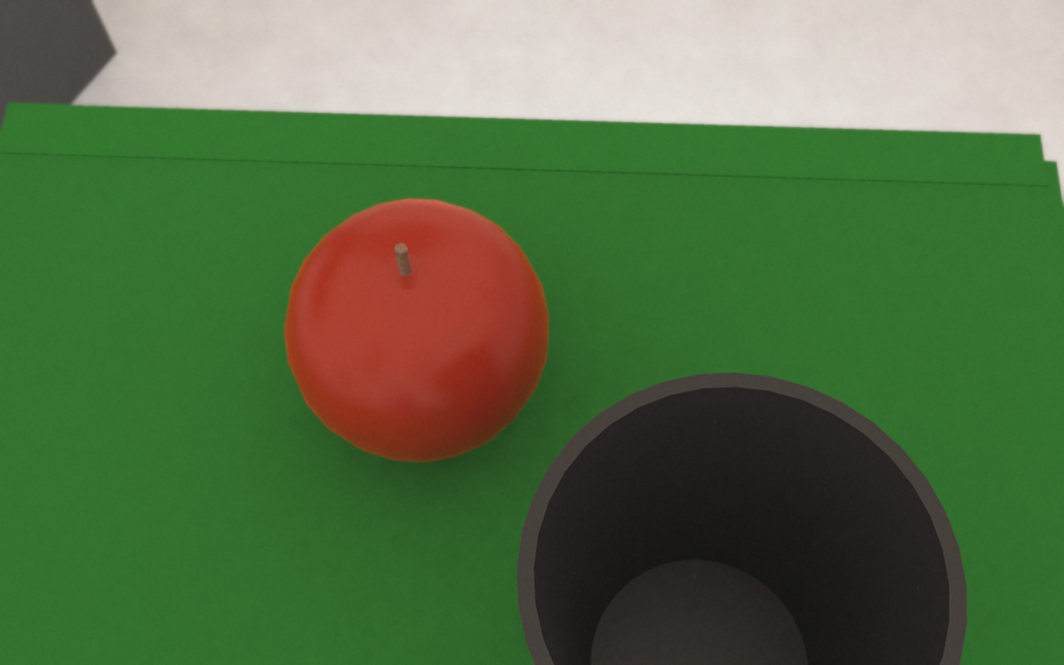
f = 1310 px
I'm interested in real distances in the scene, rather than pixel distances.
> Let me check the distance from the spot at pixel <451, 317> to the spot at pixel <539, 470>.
Around 6cm, point to point.
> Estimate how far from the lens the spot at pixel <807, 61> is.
Maybe 185cm.
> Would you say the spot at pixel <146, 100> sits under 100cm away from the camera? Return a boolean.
False
